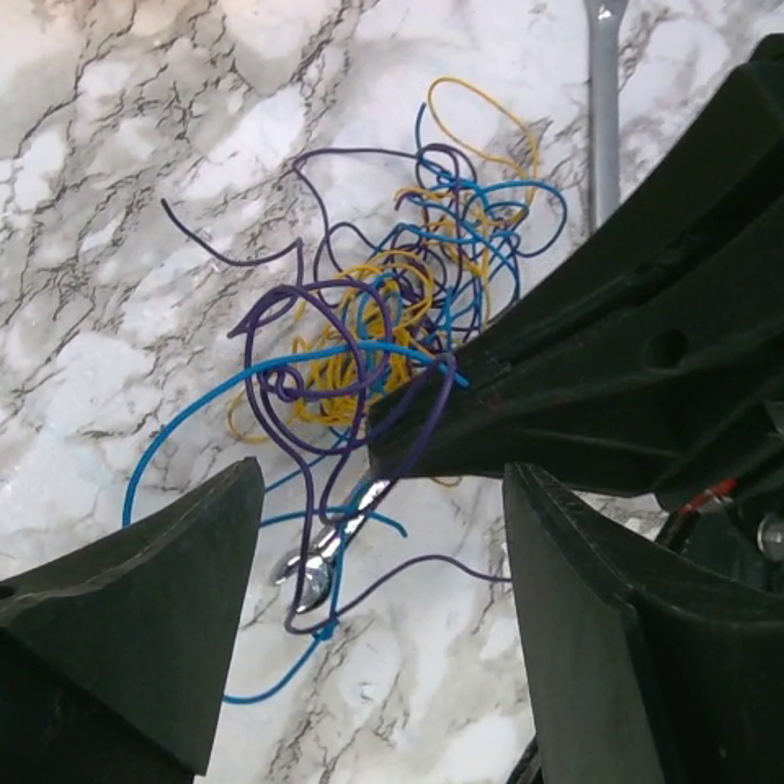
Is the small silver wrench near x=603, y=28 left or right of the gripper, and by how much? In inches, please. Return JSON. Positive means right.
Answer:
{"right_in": 5}
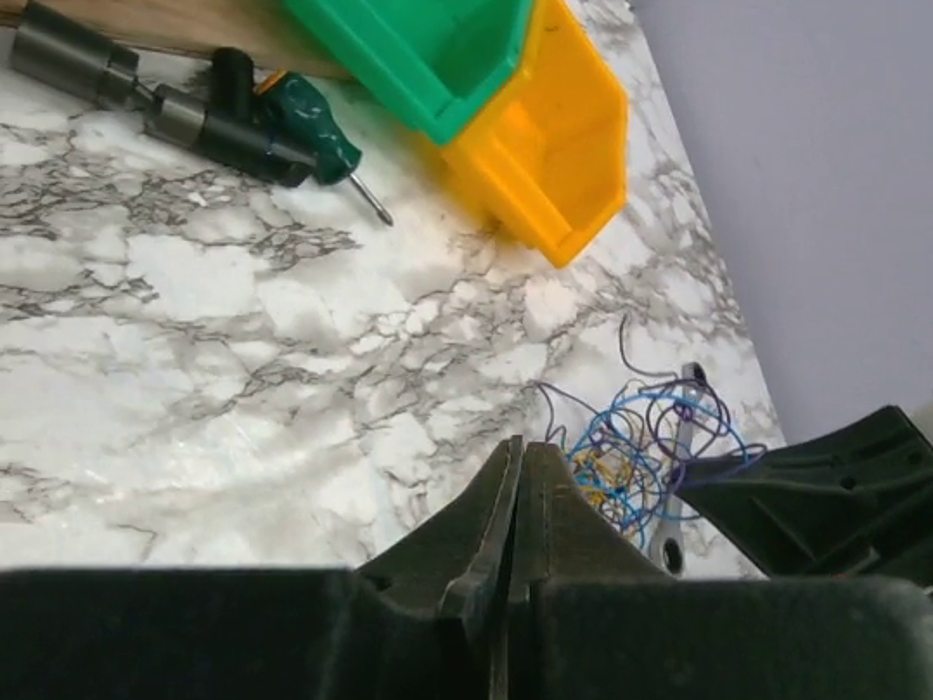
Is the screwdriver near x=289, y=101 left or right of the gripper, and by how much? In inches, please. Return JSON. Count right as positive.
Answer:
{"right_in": -5}
